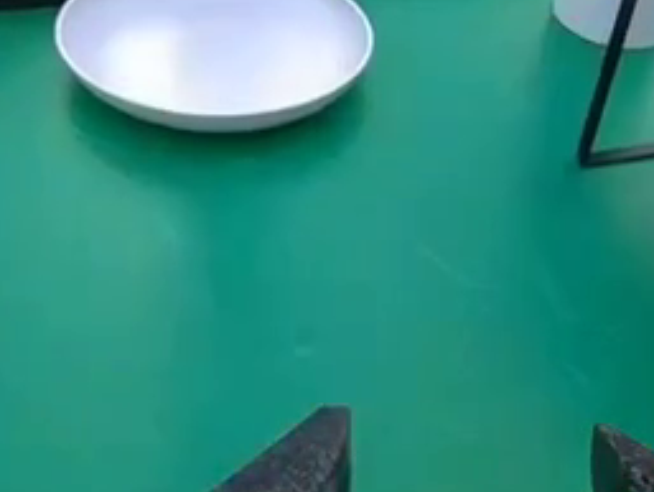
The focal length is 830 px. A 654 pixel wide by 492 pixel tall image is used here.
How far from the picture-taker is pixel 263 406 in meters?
0.350

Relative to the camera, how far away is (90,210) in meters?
0.431

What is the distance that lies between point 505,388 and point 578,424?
1.40 inches

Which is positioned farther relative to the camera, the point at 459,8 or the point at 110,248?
the point at 459,8

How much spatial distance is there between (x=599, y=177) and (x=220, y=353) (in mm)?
253

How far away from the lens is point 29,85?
0.508 meters

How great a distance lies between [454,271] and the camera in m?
0.417

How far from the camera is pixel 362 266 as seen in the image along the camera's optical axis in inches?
16.32

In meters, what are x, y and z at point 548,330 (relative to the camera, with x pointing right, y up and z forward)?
(0.107, -0.041, 0.392)

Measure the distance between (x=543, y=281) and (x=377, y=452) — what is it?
0.137 m

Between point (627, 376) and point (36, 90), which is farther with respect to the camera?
point (36, 90)

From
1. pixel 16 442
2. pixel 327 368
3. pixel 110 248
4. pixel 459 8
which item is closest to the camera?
pixel 16 442

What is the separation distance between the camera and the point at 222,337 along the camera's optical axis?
0.376 metres

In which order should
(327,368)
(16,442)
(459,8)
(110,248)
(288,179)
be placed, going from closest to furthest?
1. (16,442)
2. (327,368)
3. (110,248)
4. (288,179)
5. (459,8)

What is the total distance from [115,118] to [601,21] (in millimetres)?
340

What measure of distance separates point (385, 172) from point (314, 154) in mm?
42

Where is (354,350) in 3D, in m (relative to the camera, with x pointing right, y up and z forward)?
(0.013, -0.048, 0.375)

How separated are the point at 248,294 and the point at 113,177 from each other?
112mm

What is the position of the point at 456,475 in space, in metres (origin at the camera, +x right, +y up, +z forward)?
(0.053, -0.094, 0.330)

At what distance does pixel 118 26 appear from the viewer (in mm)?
542

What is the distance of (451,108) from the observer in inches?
20.55

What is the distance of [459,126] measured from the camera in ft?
1.669
